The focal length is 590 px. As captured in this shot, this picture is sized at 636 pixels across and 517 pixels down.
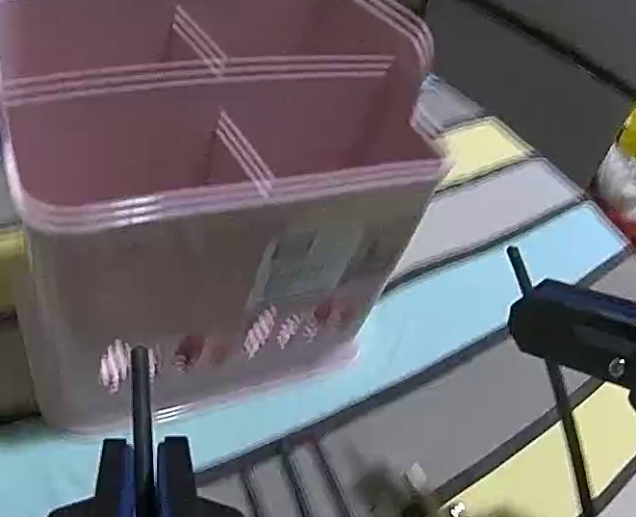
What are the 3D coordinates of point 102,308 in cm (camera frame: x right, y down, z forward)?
(-6.7, 1.6, 17.5)

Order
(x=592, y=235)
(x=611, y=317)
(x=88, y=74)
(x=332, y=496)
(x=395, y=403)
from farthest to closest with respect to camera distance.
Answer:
1. (x=592, y=235)
2. (x=395, y=403)
3. (x=332, y=496)
4. (x=88, y=74)
5. (x=611, y=317)

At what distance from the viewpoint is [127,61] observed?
212mm

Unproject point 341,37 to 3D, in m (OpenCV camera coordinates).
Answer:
(0.013, -0.089, 0.230)

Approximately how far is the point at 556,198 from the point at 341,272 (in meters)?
0.27

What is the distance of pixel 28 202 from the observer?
0.468 feet

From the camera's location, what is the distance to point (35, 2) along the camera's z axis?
179 mm

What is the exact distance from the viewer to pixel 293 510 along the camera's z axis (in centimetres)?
22.0

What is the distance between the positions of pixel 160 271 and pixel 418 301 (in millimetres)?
176

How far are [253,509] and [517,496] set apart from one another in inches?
5.04

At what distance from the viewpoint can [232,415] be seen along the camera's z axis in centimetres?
24.0

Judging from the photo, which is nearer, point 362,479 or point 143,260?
point 143,260

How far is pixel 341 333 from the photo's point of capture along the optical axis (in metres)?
0.27

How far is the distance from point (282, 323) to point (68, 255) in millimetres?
103

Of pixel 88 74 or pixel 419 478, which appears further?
pixel 419 478

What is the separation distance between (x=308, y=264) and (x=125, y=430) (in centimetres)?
9.8

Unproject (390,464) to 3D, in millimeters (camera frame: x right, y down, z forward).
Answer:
(35, 87, 247)

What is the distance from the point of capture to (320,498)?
8.94 inches

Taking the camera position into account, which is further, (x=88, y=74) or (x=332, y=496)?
(x=332, y=496)

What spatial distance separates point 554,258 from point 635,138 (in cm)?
110.5

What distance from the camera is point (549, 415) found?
29.1cm

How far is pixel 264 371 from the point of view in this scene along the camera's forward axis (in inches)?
9.98

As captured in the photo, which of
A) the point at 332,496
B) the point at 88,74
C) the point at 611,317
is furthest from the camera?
the point at 332,496
